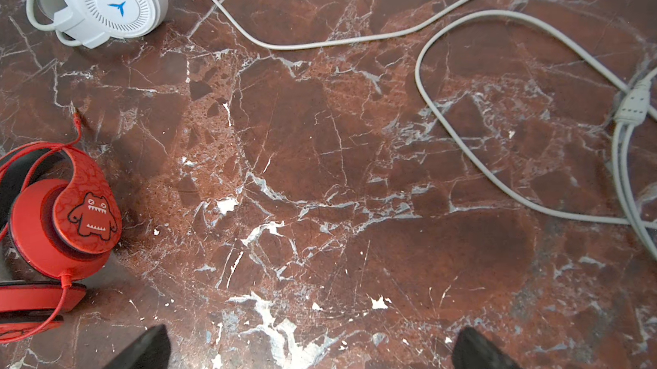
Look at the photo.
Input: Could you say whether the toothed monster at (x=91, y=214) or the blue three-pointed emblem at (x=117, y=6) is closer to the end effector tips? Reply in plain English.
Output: The toothed monster is the nearer one.
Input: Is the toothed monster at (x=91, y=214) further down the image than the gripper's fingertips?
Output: No.
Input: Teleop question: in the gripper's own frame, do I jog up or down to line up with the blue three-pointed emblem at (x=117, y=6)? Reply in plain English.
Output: Shift up.
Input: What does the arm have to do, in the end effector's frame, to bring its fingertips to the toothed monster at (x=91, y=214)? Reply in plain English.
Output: Go 183 mm to the left, 54 mm down and 149 mm forward.
